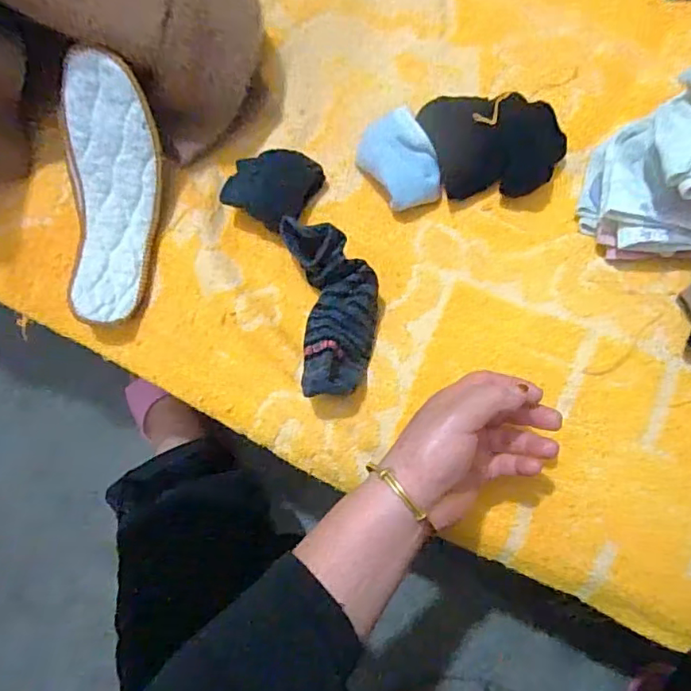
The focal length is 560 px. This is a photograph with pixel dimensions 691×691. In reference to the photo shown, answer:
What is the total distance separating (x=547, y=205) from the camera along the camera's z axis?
0.49 meters

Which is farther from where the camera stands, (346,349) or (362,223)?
(362,223)

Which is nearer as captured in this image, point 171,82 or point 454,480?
point 454,480

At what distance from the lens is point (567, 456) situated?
0.43 meters

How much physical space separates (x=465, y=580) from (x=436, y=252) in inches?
19.09

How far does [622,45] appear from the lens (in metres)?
0.52

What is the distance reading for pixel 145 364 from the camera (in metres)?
0.49

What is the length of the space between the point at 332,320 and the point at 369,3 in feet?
1.00

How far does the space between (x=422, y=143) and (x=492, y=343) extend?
172mm

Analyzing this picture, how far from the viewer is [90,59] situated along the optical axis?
1.424 feet

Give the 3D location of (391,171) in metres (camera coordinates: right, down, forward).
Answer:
(0.039, -0.140, 0.472)

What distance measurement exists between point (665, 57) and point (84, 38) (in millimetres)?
479

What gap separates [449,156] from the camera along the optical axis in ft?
1.59

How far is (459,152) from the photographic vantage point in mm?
481

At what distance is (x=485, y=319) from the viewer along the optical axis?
468 millimetres

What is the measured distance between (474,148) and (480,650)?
24.57 inches

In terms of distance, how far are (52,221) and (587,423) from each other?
47.4cm

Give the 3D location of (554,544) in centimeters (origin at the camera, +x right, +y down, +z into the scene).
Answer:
(17.0, 16.2, 42.4)

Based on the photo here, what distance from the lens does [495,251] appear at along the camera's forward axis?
478 mm

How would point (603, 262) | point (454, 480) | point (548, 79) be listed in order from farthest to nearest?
1. point (548, 79)
2. point (603, 262)
3. point (454, 480)

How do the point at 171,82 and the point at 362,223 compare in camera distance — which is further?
the point at 362,223

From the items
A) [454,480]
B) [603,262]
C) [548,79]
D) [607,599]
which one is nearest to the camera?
[454,480]

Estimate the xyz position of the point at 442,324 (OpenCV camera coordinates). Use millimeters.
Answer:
(83, -15, 469)
